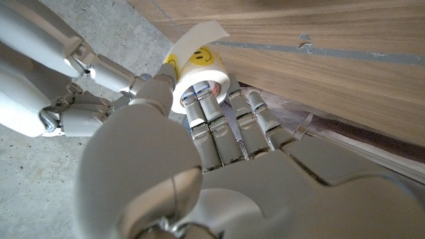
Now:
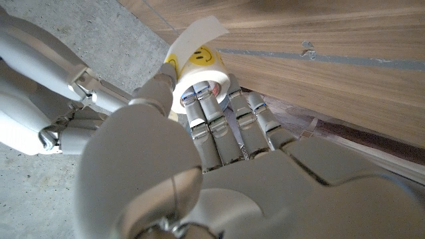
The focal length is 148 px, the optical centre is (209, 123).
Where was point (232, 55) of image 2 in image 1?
[230, 48]
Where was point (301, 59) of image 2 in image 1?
[298, 52]
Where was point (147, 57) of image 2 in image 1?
[144, 49]
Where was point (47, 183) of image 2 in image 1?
[40, 175]
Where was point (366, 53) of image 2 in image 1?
[362, 46]
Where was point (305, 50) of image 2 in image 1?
[302, 42]
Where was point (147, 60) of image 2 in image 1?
[144, 52]
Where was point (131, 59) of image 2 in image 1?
[127, 50]
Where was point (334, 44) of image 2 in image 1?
[331, 37]
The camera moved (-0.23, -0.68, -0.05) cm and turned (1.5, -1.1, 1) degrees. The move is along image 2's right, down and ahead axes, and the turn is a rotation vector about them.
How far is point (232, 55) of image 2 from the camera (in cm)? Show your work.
Match in image 1: (230, 48)
Lens distortion: small, but non-square pixels can throw off triangulation
Depth ≈ 42.1 cm
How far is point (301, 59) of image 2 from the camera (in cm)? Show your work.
Match in image 1: (298, 52)
Lens distortion: small, but non-square pixels can throw off triangulation
Depth ≈ 27.4 cm
